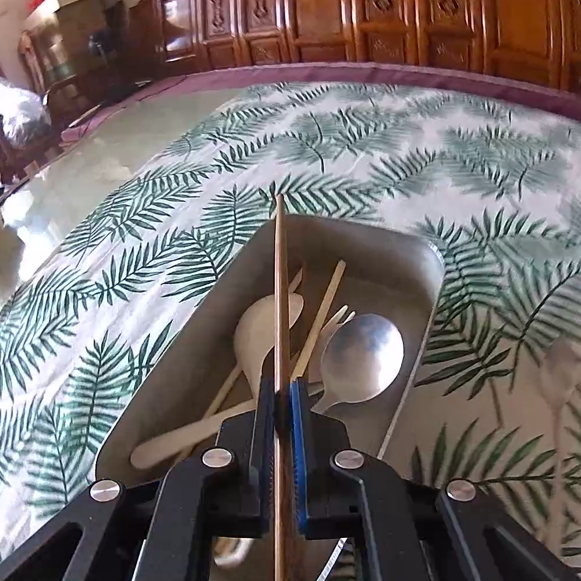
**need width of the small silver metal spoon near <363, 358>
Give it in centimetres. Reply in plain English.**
The real width of the small silver metal spoon near <363, 358> is roughly 4.3 cm.

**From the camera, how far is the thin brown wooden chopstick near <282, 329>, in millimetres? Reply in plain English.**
Along the camera's viewing axis, the thin brown wooden chopstick near <282, 329> is 144 mm out.

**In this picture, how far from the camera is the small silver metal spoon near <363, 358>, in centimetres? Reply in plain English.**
Looking through the camera, the small silver metal spoon near <363, 358> is about 18.4 cm away.

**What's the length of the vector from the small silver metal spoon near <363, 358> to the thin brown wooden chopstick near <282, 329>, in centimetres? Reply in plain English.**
Measured in 3D, the distance from the small silver metal spoon near <363, 358> to the thin brown wooden chopstick near <282, 329> is 6.1 cm.

